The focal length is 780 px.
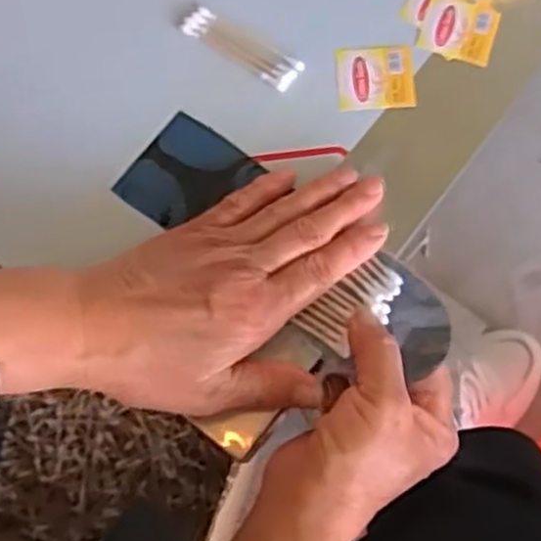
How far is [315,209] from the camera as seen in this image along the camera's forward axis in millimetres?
404

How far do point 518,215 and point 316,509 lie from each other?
2.077 ft

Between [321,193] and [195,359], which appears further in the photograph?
[321,193]

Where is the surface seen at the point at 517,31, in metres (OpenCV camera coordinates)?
(0.148, -0.143, 0.445)

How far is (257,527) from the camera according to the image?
0.345 metres

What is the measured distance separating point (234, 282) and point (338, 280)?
0.055m

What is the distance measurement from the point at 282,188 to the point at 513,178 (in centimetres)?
56.4

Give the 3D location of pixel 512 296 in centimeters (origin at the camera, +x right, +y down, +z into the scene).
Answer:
(27.4, 3.1, 87.2)

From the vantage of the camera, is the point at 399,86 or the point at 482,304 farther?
the point at 482,304

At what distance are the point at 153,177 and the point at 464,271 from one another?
1.782 feet

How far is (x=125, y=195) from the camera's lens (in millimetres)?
434

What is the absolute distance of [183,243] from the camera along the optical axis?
397mm

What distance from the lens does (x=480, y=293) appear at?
0.883m

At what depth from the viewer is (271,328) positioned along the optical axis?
1.255 ft

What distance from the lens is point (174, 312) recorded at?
367mm

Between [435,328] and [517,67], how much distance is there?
0.163 metres

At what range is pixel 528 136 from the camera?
2.966 feet

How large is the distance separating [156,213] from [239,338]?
97 mm

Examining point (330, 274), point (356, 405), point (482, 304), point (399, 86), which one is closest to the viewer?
point (356, 405)

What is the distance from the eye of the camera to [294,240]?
0.396 meters

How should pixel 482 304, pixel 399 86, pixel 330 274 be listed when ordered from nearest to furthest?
1. pixel 330 274
2. pixel 399 86
3. pixel 482 304

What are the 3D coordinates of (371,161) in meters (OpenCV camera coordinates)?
(0.055, -0.060, 0.427)

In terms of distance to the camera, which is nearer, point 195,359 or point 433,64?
point 195,359
